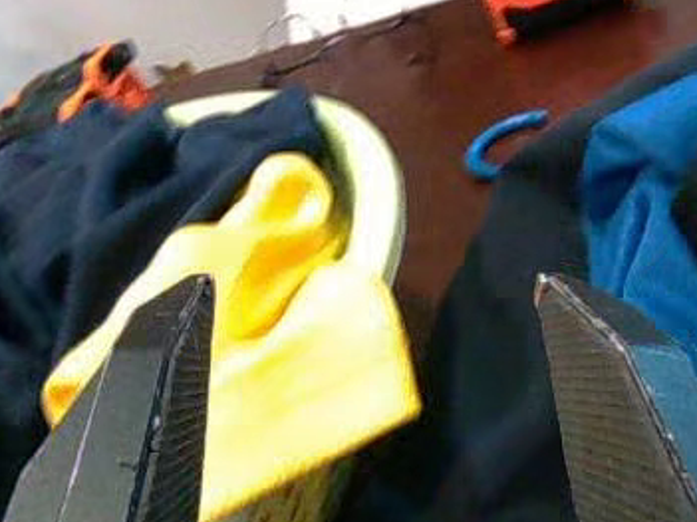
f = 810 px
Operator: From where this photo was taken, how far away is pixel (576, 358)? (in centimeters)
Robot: roughly 10.3 cm
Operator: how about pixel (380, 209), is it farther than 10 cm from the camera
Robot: yes
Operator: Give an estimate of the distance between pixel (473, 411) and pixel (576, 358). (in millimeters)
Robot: roughly 113 mm
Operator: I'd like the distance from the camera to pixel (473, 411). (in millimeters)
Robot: roughly 213 mm
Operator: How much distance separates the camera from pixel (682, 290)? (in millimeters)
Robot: roughly 174 mm
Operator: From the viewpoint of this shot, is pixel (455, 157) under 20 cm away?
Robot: no
